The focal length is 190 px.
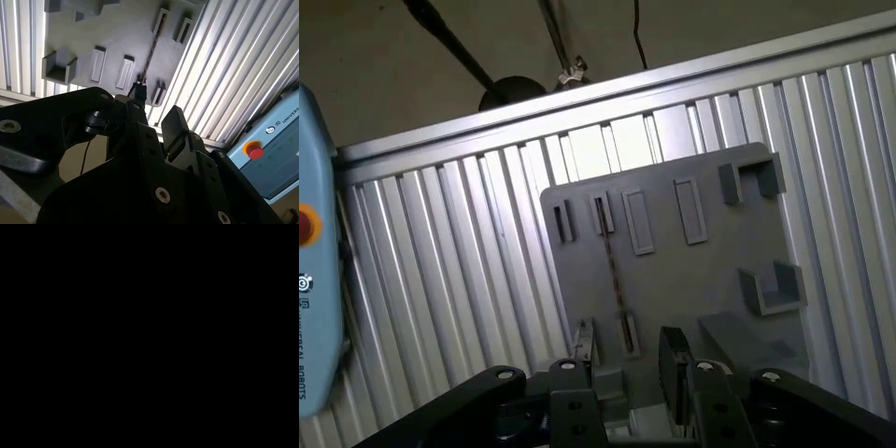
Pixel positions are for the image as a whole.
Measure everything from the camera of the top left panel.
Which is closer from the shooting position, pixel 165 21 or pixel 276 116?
pixel 165 21

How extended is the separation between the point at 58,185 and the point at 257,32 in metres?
0.34

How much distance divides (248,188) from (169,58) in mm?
250

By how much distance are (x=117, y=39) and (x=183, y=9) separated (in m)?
0.10

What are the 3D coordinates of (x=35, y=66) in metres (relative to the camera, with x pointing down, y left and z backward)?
(-0.076, 0.191, -0.312)

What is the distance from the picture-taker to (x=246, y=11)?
281 mm

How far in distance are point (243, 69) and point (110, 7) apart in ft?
0.79

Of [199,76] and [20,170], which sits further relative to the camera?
[199,76]

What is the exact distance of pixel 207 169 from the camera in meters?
0.09

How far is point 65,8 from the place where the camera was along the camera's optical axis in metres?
0.26

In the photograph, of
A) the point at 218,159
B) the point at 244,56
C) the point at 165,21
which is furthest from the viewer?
the point at 244,56

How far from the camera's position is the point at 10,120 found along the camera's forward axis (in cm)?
6.7

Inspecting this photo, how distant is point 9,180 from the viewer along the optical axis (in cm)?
5.9

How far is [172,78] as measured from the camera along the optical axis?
0.33 meters

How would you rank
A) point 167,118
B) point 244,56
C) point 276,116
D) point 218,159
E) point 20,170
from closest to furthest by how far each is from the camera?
point 20,170 → point 218,159 → point 167,118 → point 244,56 → point 276,116

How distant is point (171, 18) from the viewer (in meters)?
0.28

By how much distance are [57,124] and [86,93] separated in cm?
2.9

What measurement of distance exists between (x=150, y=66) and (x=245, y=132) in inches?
9.38

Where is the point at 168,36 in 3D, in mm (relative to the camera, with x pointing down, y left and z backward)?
(-117, -29, -288)

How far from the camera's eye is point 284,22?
291 mm

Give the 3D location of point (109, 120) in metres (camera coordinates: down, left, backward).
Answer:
(0.005, 0.022, -0.102)

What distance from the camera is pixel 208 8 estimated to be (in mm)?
277

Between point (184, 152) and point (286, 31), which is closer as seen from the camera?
point (184, 152)
